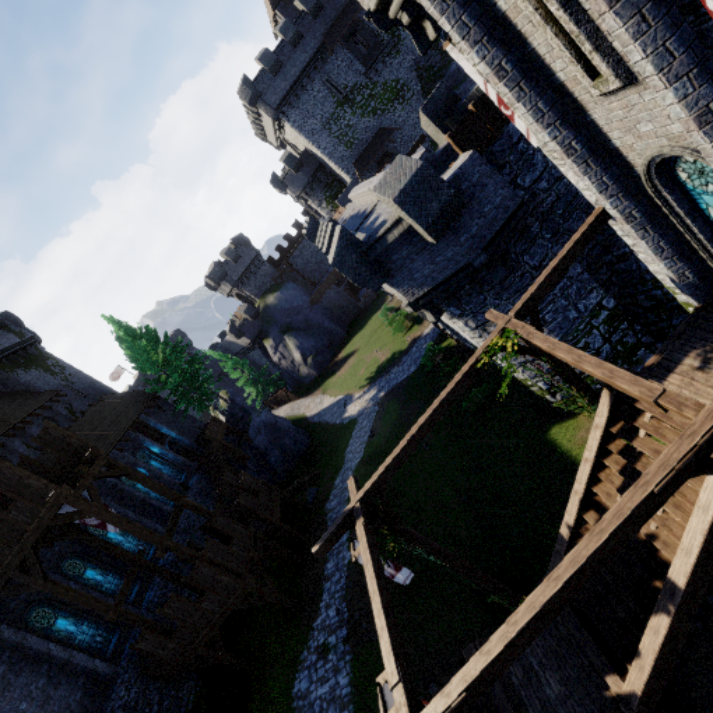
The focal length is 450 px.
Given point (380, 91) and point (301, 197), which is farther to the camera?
point (301, 197)

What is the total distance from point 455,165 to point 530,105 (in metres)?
5.38

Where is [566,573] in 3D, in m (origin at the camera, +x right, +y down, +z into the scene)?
(2.81, 2.89, 5.83)

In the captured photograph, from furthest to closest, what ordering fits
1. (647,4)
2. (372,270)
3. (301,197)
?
(301,197) > (372,270) > (647,4)

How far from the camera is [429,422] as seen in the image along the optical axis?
37.2 feet

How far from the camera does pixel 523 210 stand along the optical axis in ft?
43.8

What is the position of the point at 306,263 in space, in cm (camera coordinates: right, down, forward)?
(-660, -1268, 6127)

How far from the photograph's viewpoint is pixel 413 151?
1022 inches

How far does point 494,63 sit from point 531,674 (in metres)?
13.5

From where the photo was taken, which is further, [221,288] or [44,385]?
[221,288]

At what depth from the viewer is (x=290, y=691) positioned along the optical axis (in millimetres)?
17079

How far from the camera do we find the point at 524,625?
5.90 metres

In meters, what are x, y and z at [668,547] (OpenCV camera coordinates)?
(6.13, 3.73, 8.50)

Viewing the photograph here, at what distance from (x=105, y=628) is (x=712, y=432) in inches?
1005

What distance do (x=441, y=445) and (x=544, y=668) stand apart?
543 inches

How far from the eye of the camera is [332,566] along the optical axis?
20.8m

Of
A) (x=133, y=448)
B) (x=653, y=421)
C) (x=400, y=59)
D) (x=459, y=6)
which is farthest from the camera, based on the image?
(x=400, y=59)

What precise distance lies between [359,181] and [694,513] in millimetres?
41915

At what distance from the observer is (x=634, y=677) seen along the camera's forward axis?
28.7ft

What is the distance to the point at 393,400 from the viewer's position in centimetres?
3275

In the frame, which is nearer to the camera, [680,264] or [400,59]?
[680,264]

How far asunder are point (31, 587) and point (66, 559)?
5650 mm

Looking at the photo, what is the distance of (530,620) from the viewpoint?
5.89m
